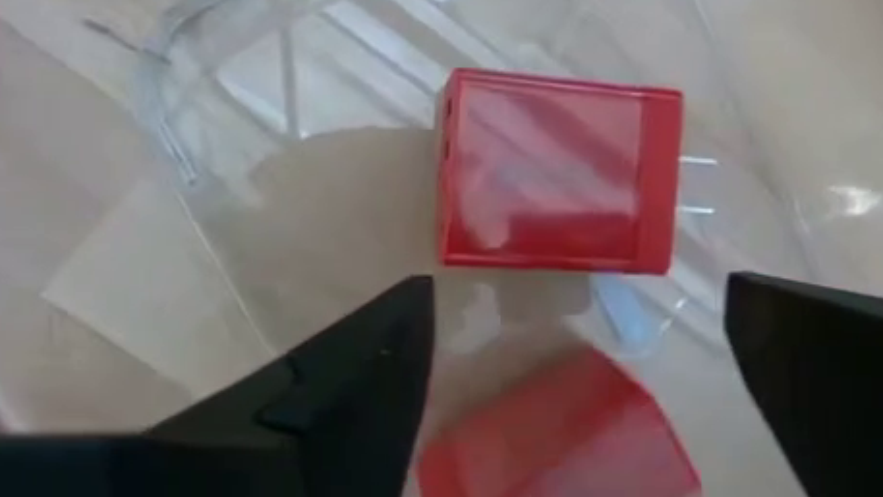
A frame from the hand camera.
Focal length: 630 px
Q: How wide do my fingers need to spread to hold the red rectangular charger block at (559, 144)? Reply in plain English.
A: My estimate is 0.057 m.
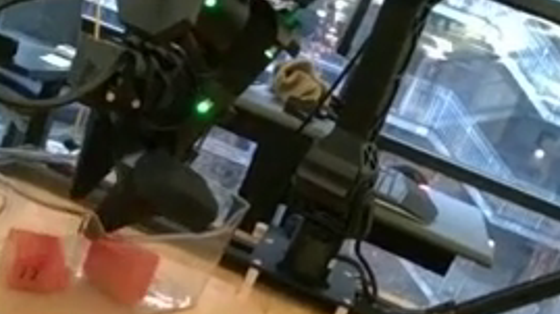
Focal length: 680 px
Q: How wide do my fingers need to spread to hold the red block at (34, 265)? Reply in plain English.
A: My estimate is 0.045 m.
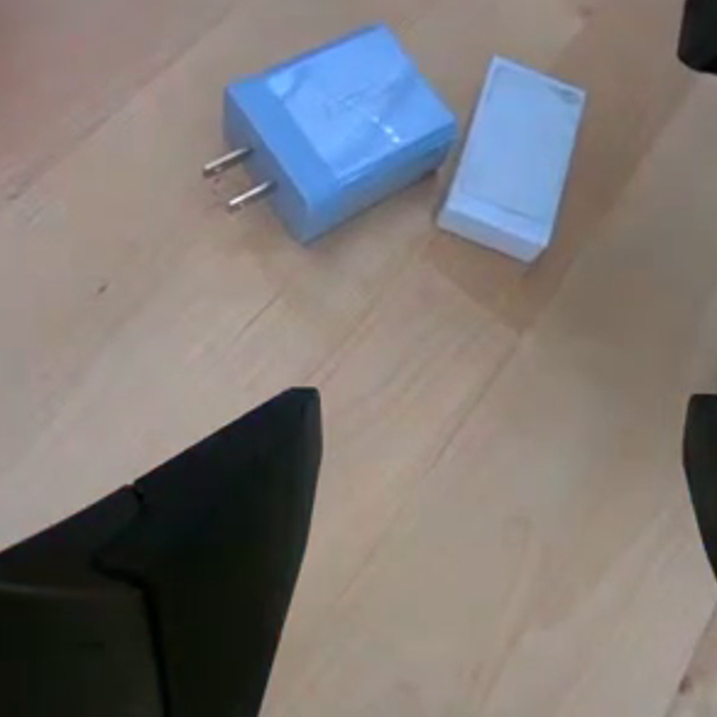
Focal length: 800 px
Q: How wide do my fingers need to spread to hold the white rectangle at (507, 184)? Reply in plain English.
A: My estimate is 0.035 m.
